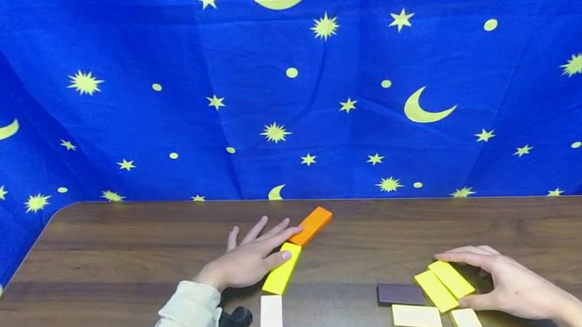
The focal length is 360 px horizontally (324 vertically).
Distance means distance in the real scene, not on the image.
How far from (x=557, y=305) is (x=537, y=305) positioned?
0.02 metres

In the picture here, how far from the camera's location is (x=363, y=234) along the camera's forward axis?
1.995ft

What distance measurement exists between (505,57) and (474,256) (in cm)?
29.6

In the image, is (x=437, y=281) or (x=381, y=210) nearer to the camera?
(x=437, y=281)

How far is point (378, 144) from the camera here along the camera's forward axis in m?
0.57

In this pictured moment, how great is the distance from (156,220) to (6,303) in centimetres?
24.3

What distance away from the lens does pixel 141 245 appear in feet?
1.98

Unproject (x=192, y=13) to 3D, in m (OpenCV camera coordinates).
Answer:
(-0.113, -0.191, 0.411)

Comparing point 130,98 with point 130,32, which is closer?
point 130,32

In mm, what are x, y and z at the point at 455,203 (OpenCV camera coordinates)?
(289, 79, 647)

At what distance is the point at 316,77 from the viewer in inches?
19.09

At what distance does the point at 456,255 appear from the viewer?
20.76 inches

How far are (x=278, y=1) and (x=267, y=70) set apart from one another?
9.9 centimetres

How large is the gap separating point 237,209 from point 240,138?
7.03 inches

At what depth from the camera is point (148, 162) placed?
23.42 inches

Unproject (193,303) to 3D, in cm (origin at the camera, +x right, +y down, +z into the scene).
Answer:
(-11.6, 18.5, 43.4)

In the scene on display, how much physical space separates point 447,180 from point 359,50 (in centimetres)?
30.6

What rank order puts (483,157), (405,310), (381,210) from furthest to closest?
(381,210)
(483,157)
(405,310)

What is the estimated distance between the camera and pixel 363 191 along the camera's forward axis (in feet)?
2.15

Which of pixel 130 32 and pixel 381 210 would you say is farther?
pixel 381 210

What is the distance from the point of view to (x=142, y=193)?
0.67 meters

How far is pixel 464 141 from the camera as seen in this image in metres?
0.55

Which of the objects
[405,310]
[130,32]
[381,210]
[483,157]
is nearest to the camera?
[130,32]
